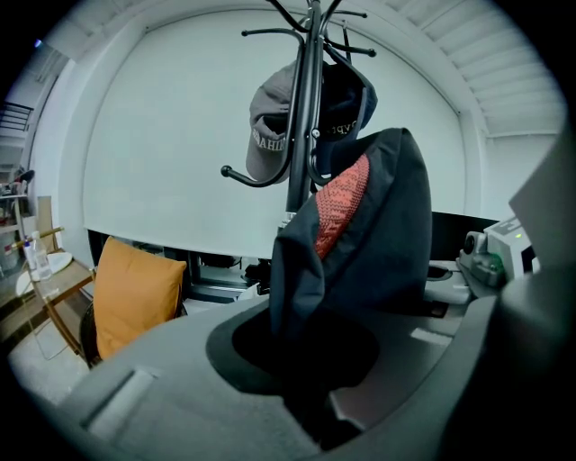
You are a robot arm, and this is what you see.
Quick one: the spot at (328, 111) or the spot at (316, 123), which is farther out from the camera?

the spot at (328, 111)

9 centimetres: is the coat rack located at (300, 152) farther than that from the camera? Return a boolean.

true

Could you work out the distance between the spot at (349, 238) and the coat rack located at (300, 152)?

13.6 centimetres

Measure the dark garment located at (379, 233) to the grey cap located at (265, 125), straight line.

23.2 centimetres

